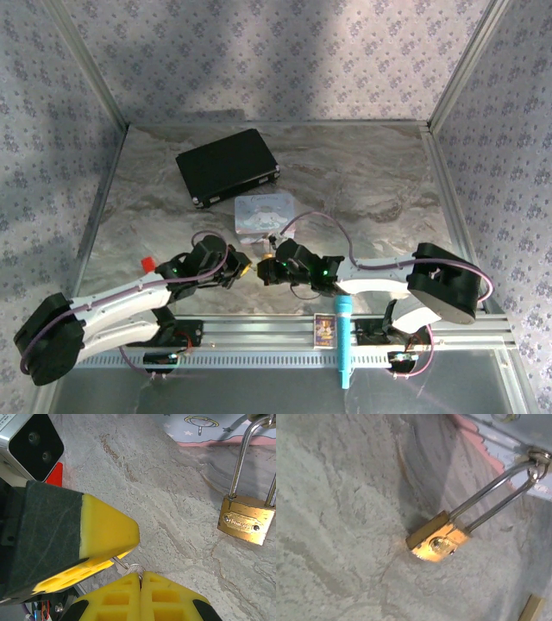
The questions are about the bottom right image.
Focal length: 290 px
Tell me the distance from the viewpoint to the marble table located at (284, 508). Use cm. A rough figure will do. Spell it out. ten centimetres
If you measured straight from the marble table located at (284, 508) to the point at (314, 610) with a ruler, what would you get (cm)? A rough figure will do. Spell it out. five centimetres
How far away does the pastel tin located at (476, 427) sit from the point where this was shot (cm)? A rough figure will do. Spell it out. fourteen centimetres
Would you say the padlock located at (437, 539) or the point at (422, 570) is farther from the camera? the point at (422, 570)
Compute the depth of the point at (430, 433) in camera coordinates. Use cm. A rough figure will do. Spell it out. fourteen centimetres
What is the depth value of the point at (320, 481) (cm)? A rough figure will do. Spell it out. eleven centimetres
